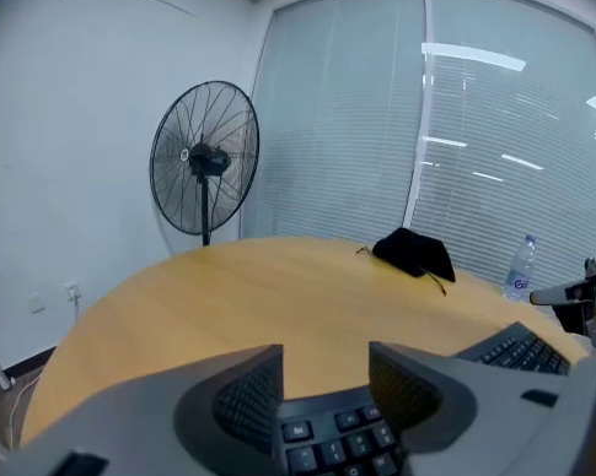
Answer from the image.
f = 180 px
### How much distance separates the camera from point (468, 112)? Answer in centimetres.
52.0

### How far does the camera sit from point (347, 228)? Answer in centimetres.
90.3

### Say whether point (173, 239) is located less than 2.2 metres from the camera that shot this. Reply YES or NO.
YES.

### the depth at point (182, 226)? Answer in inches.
36.1

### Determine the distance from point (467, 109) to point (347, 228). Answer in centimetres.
79.4

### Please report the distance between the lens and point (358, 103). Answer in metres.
0.787

